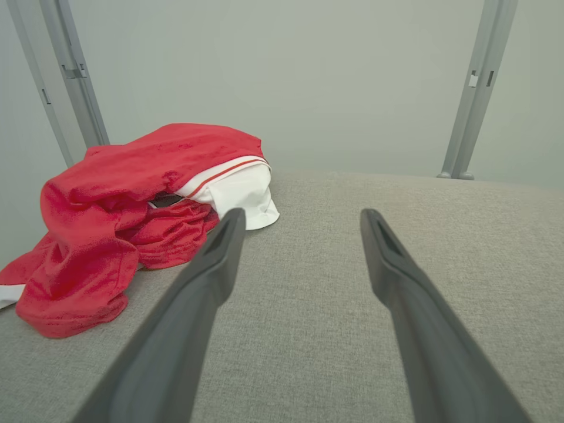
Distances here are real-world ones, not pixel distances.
the spot at (49, 287) ↔ the spot at (517, 277) distance: 394 mm
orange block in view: 0
garment (x, y): (112, 222)
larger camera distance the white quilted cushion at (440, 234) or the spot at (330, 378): no white quilted cushion in view
